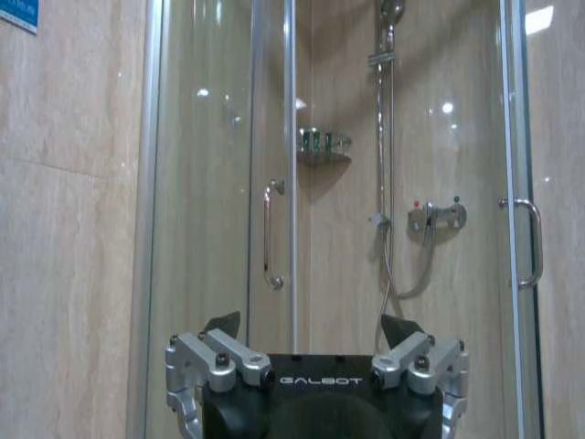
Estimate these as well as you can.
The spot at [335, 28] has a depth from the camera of 1.50 metres.
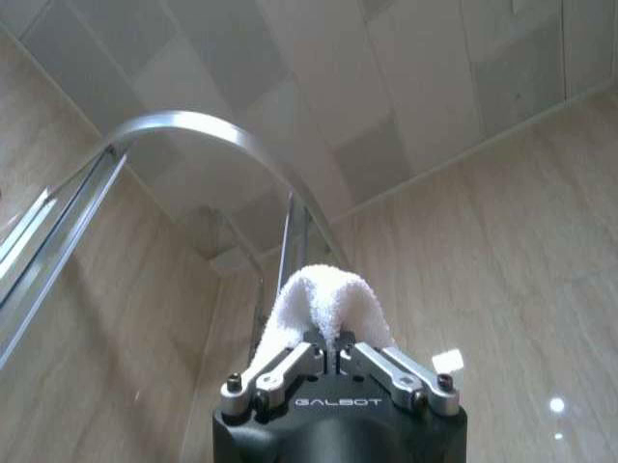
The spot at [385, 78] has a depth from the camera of 1.24 metres.
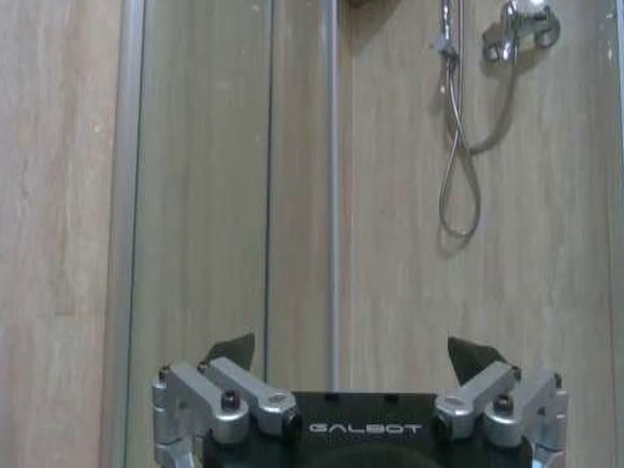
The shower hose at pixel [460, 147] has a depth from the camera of 1.23 metres.
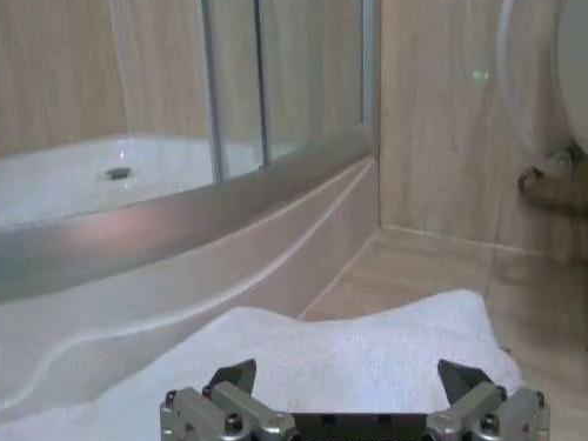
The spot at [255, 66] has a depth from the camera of 0.57 metres.
